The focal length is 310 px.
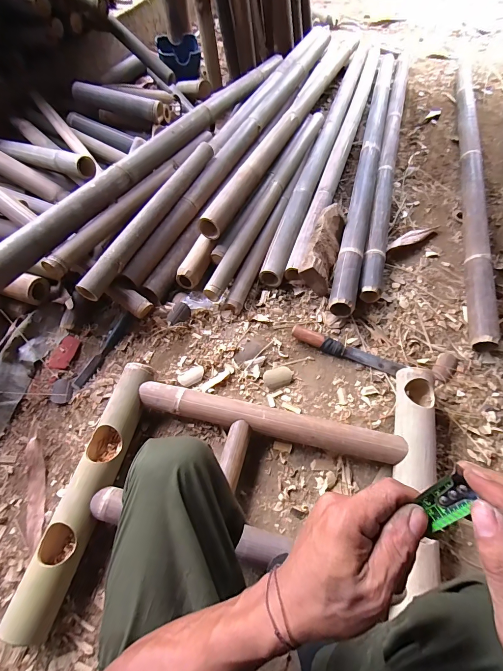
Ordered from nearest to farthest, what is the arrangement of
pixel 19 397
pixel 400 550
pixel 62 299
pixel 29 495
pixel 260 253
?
pixel 400 550 → pixel 29 495 → pixel 19 397 → pixel 62 299 → pixel 260 253

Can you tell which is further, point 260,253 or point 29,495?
point 260,253

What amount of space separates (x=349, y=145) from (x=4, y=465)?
1475 mm

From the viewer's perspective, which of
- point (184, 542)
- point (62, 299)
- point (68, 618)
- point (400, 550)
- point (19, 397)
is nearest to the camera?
point (400, 550)

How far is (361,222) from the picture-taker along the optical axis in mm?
943

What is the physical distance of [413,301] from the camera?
883 millimetres

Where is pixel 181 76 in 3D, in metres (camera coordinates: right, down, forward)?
(-0.328, -1.220, 1.481)

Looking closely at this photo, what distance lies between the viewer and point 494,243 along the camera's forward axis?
1.03 metres

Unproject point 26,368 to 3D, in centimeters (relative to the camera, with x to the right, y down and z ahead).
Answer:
(-55.2, 8.1, 76.9)

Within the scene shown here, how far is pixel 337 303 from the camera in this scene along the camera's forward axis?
2.621ft

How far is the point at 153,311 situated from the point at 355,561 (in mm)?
752

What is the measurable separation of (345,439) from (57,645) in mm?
616

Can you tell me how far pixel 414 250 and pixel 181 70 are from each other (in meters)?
1.35

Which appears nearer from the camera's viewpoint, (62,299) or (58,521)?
(58,521)

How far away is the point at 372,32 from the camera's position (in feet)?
6.22

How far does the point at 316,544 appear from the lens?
215mm

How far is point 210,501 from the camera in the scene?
1.268 ft

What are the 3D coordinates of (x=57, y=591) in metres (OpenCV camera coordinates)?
(-0.324, 0.428, 0.525)

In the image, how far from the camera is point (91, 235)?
812 mm

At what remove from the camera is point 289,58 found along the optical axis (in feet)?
4.69

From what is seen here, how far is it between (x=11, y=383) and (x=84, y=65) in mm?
1487

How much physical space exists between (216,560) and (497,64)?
2.49 m

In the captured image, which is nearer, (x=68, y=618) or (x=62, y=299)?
(x=68, y=618)
